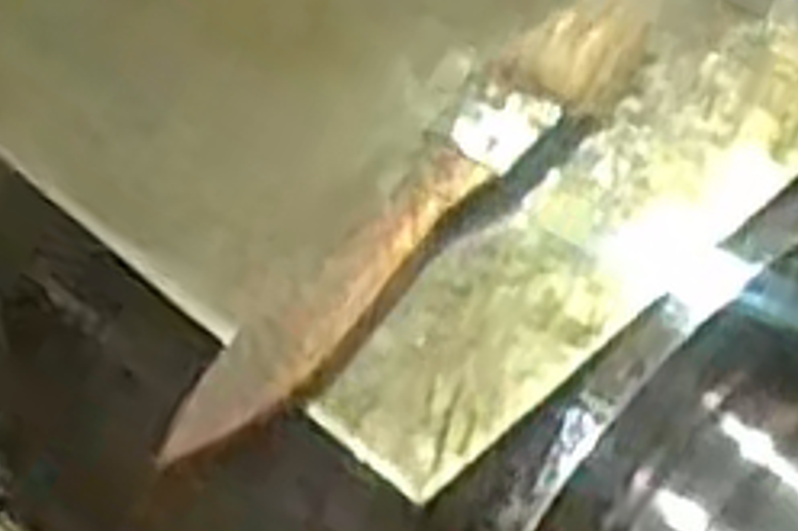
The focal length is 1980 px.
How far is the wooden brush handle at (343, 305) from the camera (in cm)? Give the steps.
Opposite edges: (468, 155), (172, 468)
Actual size ≈ 8.2 cm
Size in the image = √((468 − 172)² + (468 − 155)²) = 431 px
Depth = focal length × actual size / size in the image = 1980 × 8.2 / 431 = 37.7 cm
